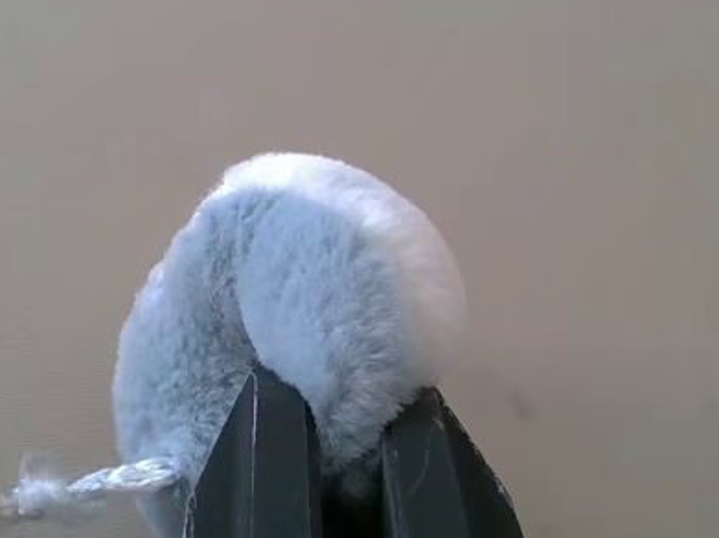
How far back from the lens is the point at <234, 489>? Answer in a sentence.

The range from the camera to the point at <234, 489> is 8.6 cm.

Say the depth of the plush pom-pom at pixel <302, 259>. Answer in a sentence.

The plush pom-pom at pixel <302, 259> has a depth from the camera of 10.7 cm.

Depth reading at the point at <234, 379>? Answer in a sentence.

The distance between the camera and the point at <234, 379> comes out to 11.4 cm.

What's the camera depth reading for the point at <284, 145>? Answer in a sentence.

The scene depth at the point at <284, 145> is 19.9 cm.

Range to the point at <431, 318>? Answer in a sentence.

Looking through the camera, the point at <431, 318> is about 10.2 cm away.

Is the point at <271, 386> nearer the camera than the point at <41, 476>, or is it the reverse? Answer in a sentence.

The point at <271, 386> and the point at <41, 476> differ in depth, and the closer of them is the point at <271, 386>.

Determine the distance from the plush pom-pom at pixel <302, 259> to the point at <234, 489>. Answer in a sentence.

In the real scene, the plush pom-pom at pixel <302, 259> and the point at <234, 489> are separated by 3.6 cm, point to point.

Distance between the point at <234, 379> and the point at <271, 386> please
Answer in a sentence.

The Euclidean distance from the point at <234, 379> to the point at <271, 386> measures 1.3 cm.

